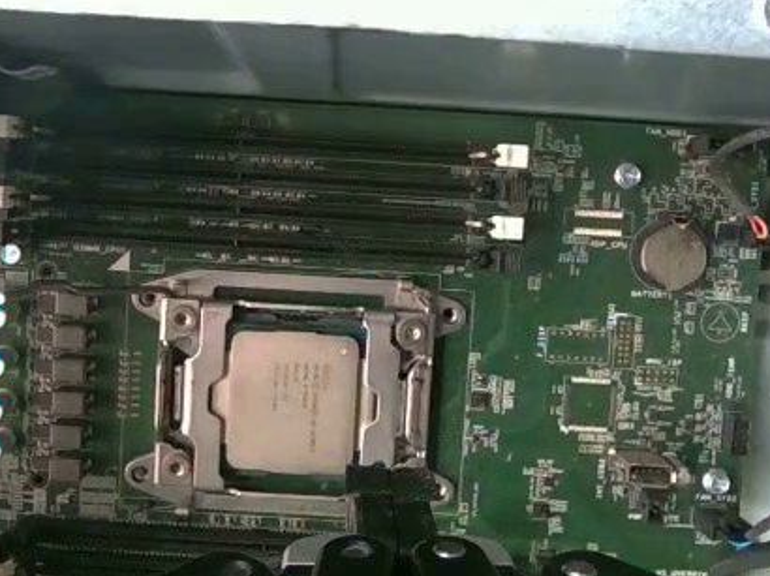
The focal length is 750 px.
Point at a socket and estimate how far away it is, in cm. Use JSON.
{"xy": [293, 394], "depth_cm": 22.7}
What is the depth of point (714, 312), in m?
0.235
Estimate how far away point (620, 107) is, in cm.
20.7
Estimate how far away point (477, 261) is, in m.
0.231
